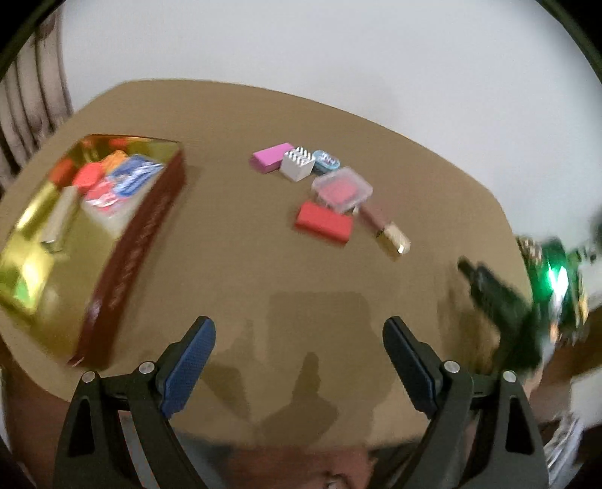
Q1. Camera distance of the gold-capped tube at pixel column 384, row 226?
A1. Roughly 26.6 cm.

Q2. Does point column 116, row 358 or point column 167, row 130 sit farther from the camera?
A2. Point column 167, row 130.

Q3. Which one is less deep in the scene, the gold-lined box at pixel column 147, row 226 or point column 376, row 172?
A3. The gold-lined box at pixel column 147, row 226.

Q4. Let me know the depth of point column 149, row 275.
A4. Roughly 18.1 cm.

Q5. Please compare point column 282, row 309 and point column 279, row 428 and say which is nearer to the camera.
A5. Point column 279, row 428.

